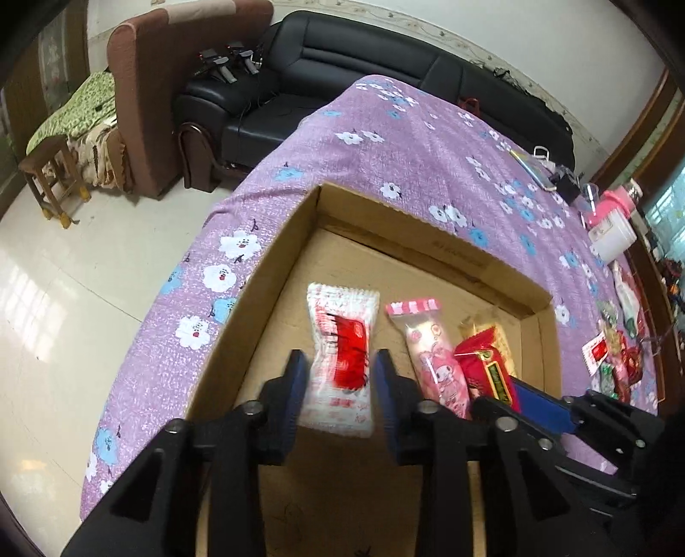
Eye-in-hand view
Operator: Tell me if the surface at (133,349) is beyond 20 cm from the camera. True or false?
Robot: False
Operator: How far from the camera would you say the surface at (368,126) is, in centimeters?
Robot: 26.9 cm
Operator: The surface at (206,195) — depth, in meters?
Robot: 1.120 m
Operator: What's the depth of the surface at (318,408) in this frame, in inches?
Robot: 4.3 in
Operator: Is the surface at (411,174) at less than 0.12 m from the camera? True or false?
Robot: False
